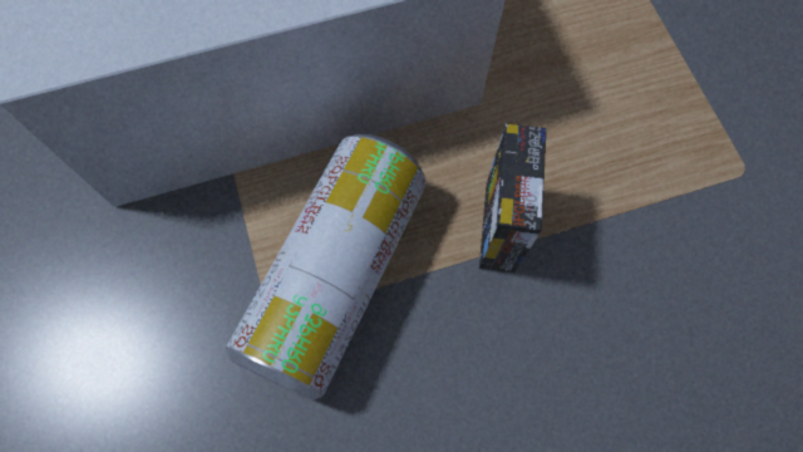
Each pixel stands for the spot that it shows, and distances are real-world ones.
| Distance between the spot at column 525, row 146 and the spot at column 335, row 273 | 11.1 centimetres |
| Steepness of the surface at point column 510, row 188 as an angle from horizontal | 0 degrees |
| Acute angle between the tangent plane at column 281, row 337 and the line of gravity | 87 degrees |
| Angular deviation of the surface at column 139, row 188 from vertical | 0 degrees |
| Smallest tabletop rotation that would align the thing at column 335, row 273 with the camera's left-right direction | 65 degrees |
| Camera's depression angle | 69 degrees |
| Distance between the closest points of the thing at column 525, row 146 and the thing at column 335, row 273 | 3.5 centimetres |
